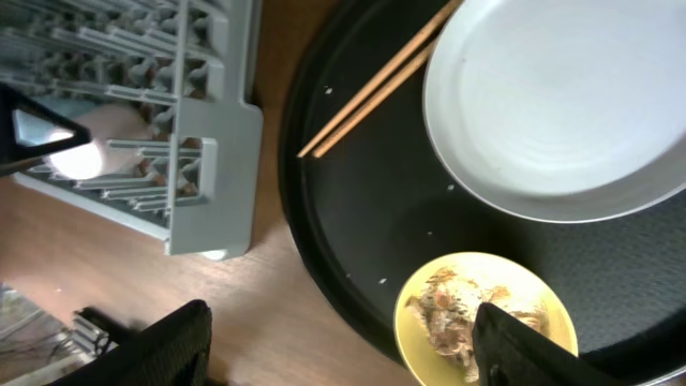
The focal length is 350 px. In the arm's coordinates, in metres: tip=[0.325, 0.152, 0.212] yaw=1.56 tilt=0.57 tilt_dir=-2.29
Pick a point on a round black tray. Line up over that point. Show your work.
Round black tray: at (382, 213)
Spot straight below the gripper: (456, 219)
Gap right in the image ~ -0.065 m
Gap up in the image ~ 0.000 m
Image right, in the arm's axes = (cos(yaw), sin(yaw)) = (cos(1.56), sin(1.56)) = (0.011, 1.000)
Image up, in the arm's axes = (-sin(yaw), cos(yaw)) = (-1.000, 0.011)
Move = gap right * image right + gap up * image up = -0.065 * (0.011, 1.000) + 0.000 * (-1.000, 0.011) = (-0.001, -0.065) m
Target = tip + move = (0.325, 0.152) + (-0.001, -0.065) = (0.324, 0.087) m
Distance to move = sqrt((-0.001)**2 + (-0.065)**2) = 0.065 m
Lined up already (within 0.02 m)? 0.065 >= 0.02, so no
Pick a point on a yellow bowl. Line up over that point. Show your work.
Yellow bowl: at (424, 360)
Spot straight below the gripper: (456, 219)
Gap right in the image ~ -0.014 m
Gap up in the image ~ -0.103 m
Image right, in the arm's axes = (cos(yaw), sin(yaw)) = (cos(1.56), sin(1.56)) = (0.011, 1.000)
Image up, in the arm's axes = (-sin(yaw), cos(yaw)) = (-1.000, 0.011)
Move = gap right * image right + gap up * image up = -0.014 * (0.011, 1.000) + (-0.103) * (-1.000, 0.011) = (0.103, -0.015) m
Target = tip + move = (0.325, 0.152) + (0.103, -0.015) = (0.428, 0.137) m
Distance to move = sqrt(0.103**2 + (-0.015)**2) = 0.104 m
Lined up already (within 0.02 m)? 0.104 >= 0.02, so no
